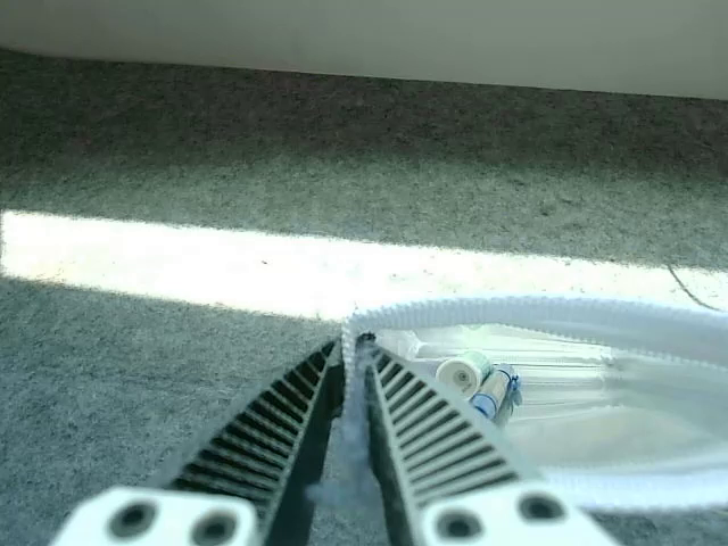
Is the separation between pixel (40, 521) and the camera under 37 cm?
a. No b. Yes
b.
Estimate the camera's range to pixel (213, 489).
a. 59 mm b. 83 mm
b.
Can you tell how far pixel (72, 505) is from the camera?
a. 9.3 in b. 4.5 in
a.
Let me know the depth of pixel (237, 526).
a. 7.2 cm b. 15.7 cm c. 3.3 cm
a.
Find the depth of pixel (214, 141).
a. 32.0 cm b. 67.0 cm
a.
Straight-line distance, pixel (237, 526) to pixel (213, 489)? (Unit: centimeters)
1.3 cm.
